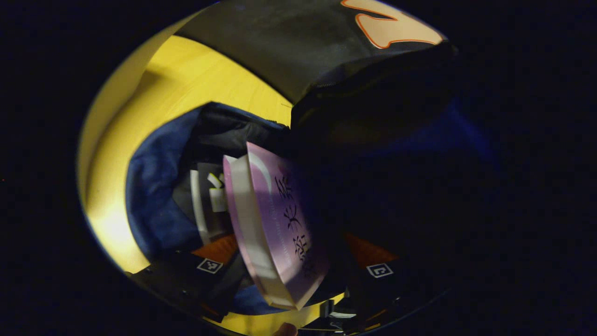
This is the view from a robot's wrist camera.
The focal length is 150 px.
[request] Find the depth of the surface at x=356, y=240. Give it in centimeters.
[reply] The camera is 11.4 centimeters from the surface at x=356, y=240.
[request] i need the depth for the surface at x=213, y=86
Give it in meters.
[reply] 0.202 meters, roughly.
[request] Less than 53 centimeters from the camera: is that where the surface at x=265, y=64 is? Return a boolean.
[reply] True
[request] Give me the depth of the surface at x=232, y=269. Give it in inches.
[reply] Roughly 2.7 inches from the viewpoint.
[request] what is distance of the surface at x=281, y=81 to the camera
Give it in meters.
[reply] Looks like 0.362 meters.
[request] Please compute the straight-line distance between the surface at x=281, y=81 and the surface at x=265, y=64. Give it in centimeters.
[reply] About 8.2 centimeters.
